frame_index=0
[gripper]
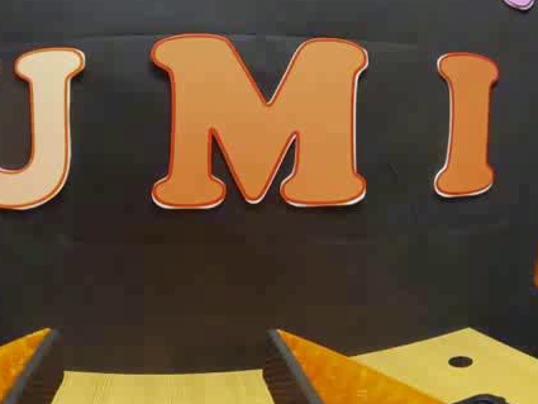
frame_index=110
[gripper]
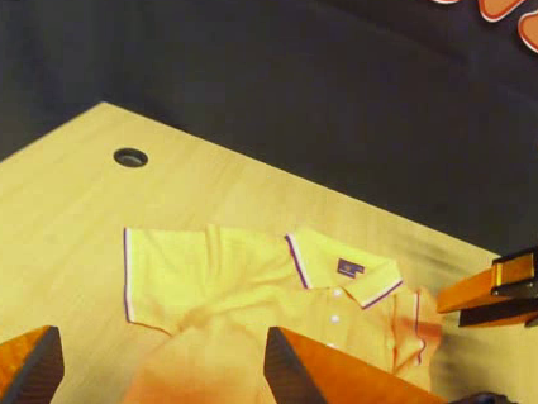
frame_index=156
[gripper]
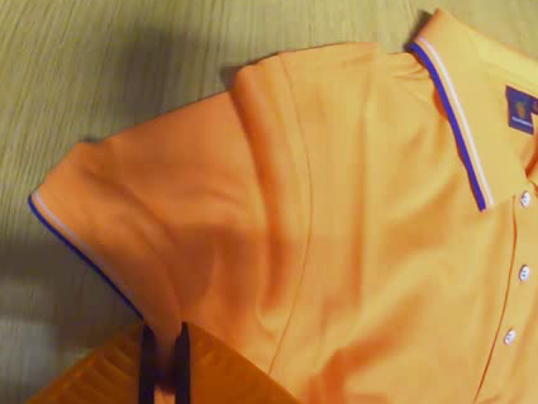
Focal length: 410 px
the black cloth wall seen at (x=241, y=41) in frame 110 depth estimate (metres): 0.578
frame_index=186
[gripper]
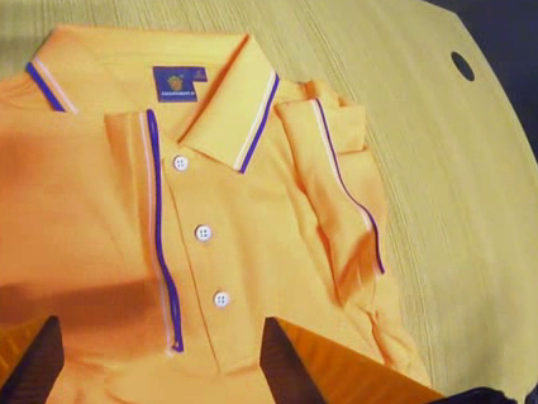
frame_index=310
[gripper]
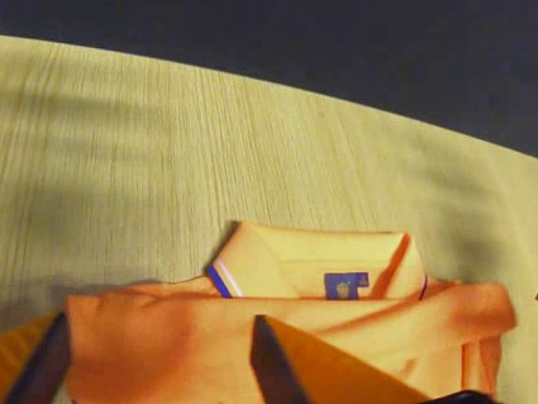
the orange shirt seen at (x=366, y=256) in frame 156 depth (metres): 0.175
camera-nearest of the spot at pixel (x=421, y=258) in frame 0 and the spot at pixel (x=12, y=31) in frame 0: spot at pixel (x=12, y=31) in frame 0
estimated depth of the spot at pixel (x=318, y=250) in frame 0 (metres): 0.733
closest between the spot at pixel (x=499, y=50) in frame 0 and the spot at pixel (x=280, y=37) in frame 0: spot at pixel (x=280, y=37) in frame 0
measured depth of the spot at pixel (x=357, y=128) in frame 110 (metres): 0.635
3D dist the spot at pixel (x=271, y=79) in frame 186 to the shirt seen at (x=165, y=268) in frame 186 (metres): 0.186
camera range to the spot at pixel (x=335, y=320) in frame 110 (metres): 0.487
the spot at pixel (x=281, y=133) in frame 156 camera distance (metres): 0.167
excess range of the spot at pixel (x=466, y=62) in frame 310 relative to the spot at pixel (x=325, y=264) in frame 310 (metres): 0.072
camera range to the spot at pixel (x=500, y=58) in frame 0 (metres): 0.757
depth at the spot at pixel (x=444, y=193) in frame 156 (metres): 0.197
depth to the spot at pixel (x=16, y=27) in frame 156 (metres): 0.138
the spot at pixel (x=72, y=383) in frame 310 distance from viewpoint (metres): 0.165
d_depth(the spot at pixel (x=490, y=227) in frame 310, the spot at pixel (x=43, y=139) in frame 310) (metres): 0.189
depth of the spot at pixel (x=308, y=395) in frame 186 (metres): 0.106
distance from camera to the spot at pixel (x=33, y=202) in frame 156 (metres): 0.134
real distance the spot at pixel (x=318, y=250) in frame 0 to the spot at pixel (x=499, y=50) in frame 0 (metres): 0.645
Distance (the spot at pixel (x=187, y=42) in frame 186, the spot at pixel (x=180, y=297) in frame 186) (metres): 0.206
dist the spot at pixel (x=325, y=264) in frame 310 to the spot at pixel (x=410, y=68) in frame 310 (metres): 0.223
